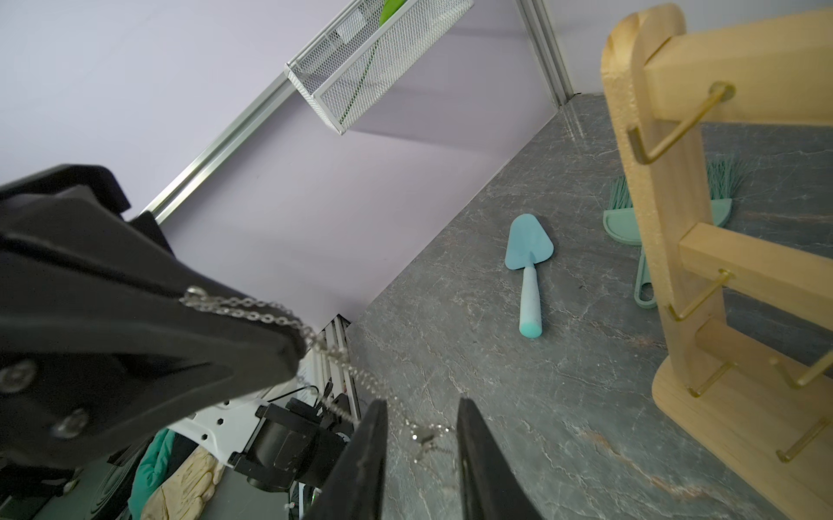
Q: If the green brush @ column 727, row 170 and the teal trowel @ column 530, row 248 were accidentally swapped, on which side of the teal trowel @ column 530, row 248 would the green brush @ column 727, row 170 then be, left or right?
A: Left.
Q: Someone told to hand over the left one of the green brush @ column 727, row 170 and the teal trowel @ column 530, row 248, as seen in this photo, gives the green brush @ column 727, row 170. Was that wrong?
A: Yes.
